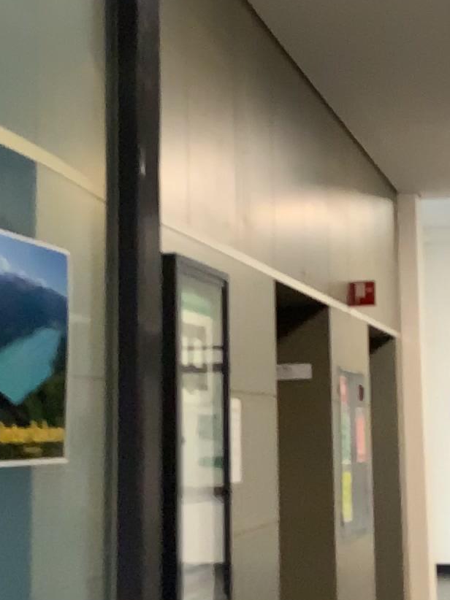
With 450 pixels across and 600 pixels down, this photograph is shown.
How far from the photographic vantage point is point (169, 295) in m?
3.32

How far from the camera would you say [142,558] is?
1.77 metres

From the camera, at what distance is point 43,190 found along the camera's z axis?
1702 mm

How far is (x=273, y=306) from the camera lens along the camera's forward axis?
486 centimetres

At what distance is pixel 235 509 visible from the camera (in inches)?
166

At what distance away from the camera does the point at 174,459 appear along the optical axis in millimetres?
3150

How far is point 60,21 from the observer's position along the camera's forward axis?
70.4 inches

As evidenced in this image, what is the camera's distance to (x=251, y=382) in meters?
4.46

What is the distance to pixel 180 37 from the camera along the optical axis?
152 inches
